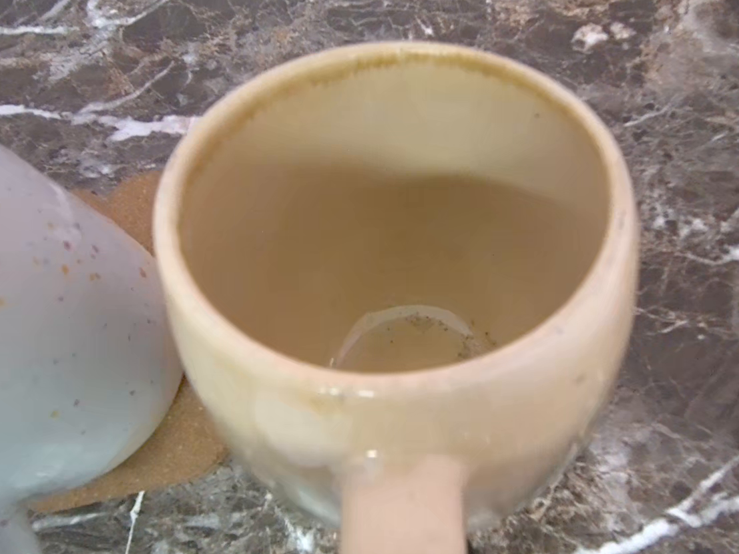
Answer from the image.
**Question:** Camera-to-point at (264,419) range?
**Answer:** 68 millimeters.

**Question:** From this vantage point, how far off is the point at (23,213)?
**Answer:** 101 millimeters.

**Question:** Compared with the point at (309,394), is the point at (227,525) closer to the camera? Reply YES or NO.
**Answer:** NO.

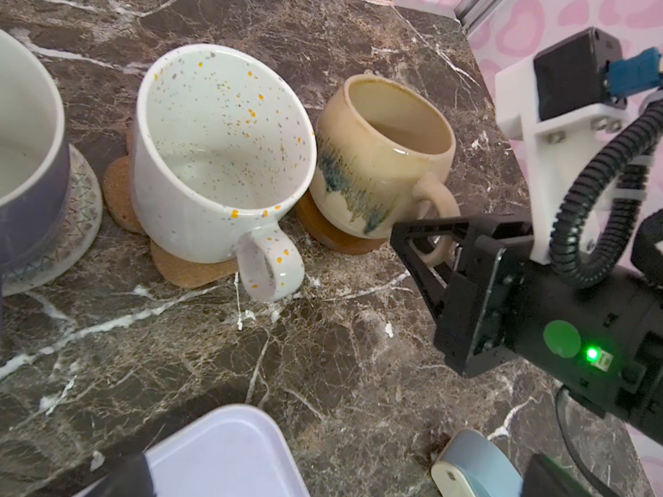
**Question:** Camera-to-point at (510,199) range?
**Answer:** 480 millimeters.

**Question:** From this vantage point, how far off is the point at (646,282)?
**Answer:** 157 millimeters.

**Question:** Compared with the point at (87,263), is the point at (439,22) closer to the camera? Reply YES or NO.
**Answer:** NO.

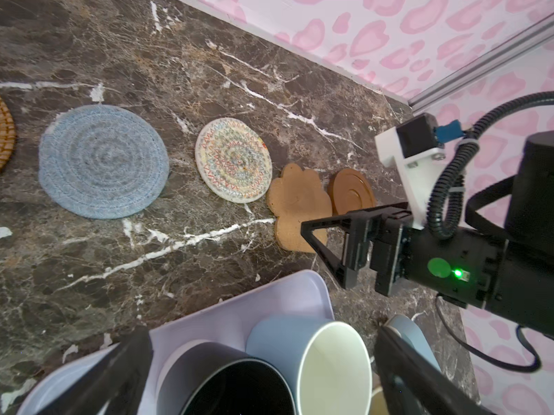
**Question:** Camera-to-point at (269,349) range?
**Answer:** 210 millimeters.

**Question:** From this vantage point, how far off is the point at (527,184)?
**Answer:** 152 millimeters.

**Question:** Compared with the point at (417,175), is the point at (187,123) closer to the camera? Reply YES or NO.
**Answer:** NO.

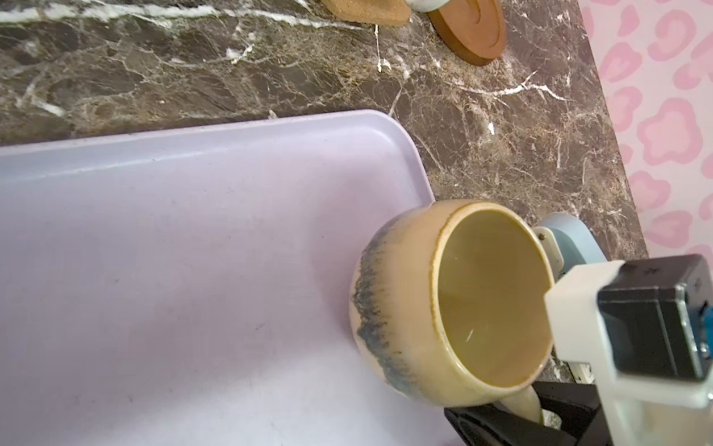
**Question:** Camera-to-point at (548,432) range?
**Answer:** 158 millimeters.

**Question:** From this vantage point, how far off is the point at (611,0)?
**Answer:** 591 millimeters.

